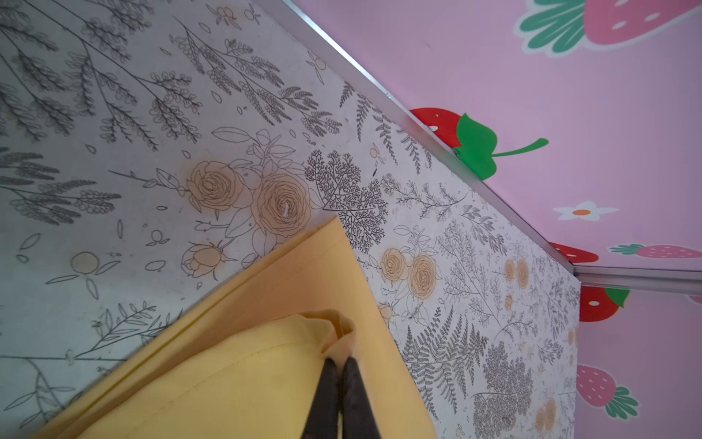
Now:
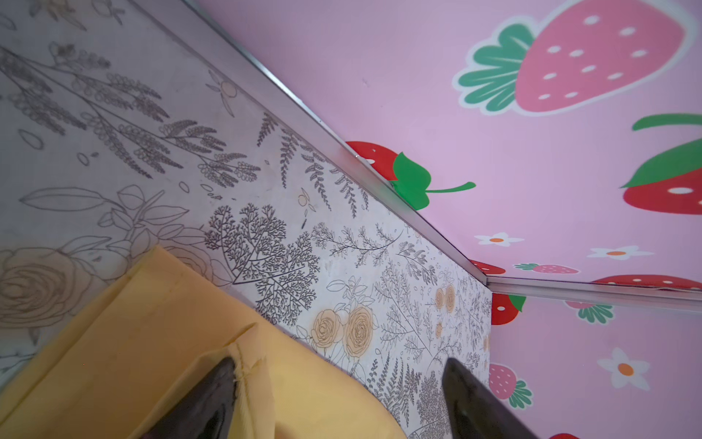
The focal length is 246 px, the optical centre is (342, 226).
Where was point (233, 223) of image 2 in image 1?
[323, 163]
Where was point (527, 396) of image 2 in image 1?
[630, 406]
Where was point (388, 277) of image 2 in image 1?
[451, 235]
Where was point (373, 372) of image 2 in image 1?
[436, 318]
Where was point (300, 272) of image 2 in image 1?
[372, 211]
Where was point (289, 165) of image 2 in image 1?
[363, 124]
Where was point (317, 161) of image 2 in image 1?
[385, 122]
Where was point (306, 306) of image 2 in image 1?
[376, 241]
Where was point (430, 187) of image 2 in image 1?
[497, 150]
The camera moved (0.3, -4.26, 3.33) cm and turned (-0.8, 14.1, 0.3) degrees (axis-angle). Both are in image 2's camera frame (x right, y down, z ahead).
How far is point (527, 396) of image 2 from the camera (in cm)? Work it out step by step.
In image 1: (630, 406)
Lens distortion: small, but non-square pixels can throw off triangulation
Depth by eye ≈ 48.7 cm
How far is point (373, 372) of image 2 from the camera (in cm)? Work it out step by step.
In image 1: (436, 318)
Lens distortion: small, but non-square pixels can throw off triangulation
Depth by eye ≈ 22.0 cm
